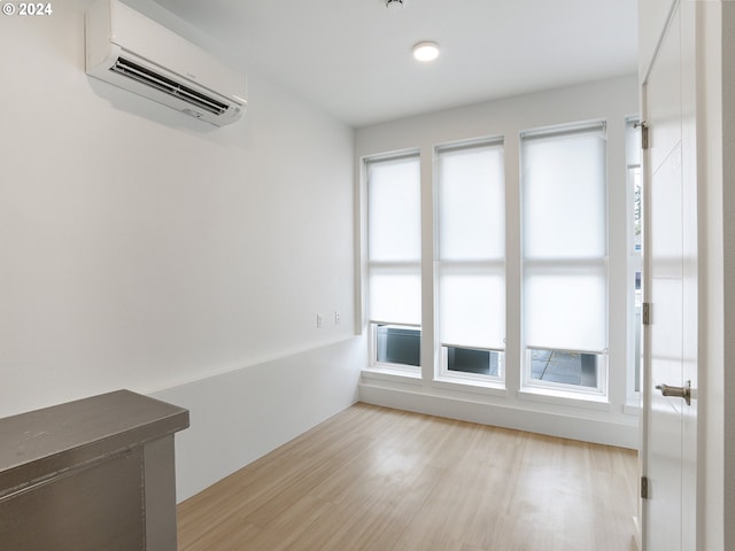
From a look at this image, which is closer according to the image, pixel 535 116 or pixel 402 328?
pixel 535 116

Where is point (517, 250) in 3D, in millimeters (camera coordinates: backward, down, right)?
(-3459, -218, 1326)

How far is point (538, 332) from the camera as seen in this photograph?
3467 mm

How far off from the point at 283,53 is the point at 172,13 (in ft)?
2.32

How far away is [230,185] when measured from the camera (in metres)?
2.76

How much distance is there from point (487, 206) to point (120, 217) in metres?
2.91

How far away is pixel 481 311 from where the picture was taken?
3.70 metres

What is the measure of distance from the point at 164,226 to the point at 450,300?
2.60 m

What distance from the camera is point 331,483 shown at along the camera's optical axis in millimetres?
2588

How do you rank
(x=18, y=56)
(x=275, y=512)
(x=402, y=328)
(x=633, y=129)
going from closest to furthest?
(x=18, y=56), (x=275, y=512), (x=633, y=129), (x=402, y=328)

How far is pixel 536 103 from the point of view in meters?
3.38

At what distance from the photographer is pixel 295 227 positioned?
3.37 meters

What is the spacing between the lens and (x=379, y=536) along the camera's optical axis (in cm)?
208

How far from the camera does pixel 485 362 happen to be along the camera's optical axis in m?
3.80

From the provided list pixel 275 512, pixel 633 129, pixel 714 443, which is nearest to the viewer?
pixel 714 443

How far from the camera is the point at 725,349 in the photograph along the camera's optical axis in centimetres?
84

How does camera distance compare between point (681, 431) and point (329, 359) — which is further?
point (329, 359)

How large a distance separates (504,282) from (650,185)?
192cm

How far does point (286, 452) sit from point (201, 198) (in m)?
1.99

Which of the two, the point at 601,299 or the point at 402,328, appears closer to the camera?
the point at 601,299

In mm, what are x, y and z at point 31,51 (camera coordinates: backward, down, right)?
(-1765, -1013, -1516)

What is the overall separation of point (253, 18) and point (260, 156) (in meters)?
0.91

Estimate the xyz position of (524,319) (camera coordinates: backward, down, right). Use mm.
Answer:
(-3506, 396, 1405)
